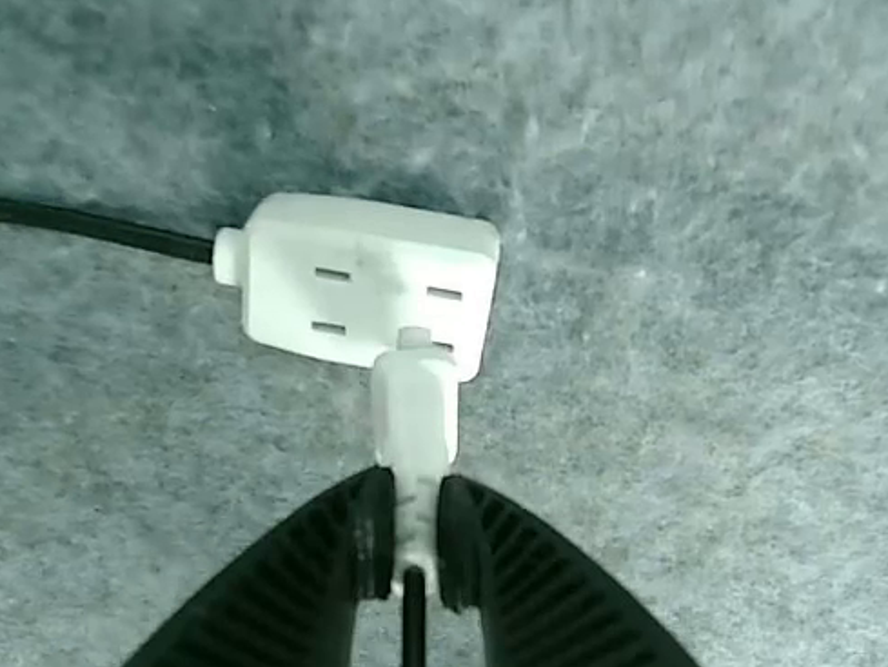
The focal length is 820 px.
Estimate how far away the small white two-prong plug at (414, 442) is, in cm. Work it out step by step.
Actual size ≈ 3.5 cm
Opposite edges: (414, 348), (414, 566)
Apparent size = 566 − 348 = 218 px
Depth = focal length × actual size ÷ apparent size = 820 × 3.5 ÷ 218 = 13.2 cm
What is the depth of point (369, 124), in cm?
16.0
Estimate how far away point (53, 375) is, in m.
0.186
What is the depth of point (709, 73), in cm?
15.7
